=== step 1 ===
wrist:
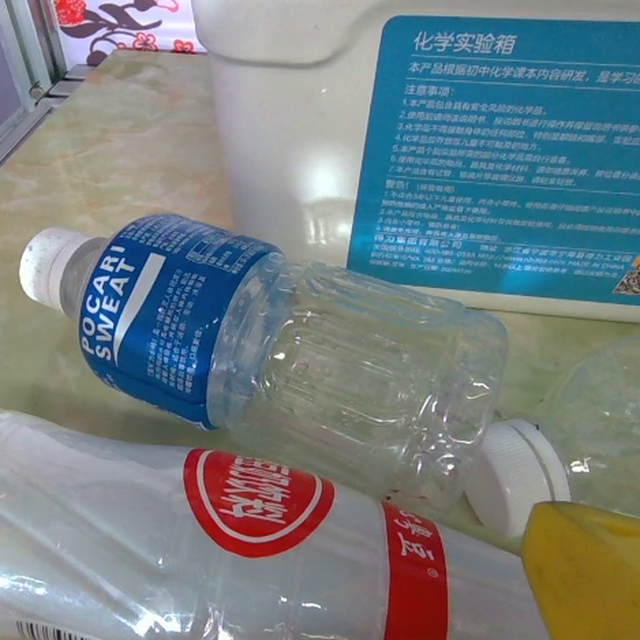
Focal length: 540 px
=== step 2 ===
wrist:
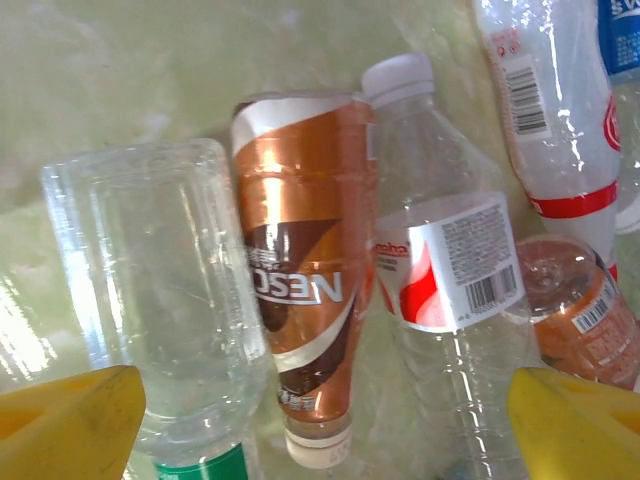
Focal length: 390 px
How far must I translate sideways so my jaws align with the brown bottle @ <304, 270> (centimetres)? Maybe 0.8 cm to the left.
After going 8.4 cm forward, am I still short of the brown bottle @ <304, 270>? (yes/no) No.
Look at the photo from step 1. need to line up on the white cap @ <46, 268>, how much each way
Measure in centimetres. Shift it 7.0 cm to the left and 0.3 cm up.
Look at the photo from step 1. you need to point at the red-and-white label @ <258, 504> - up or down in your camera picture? Down, in the camera frame.
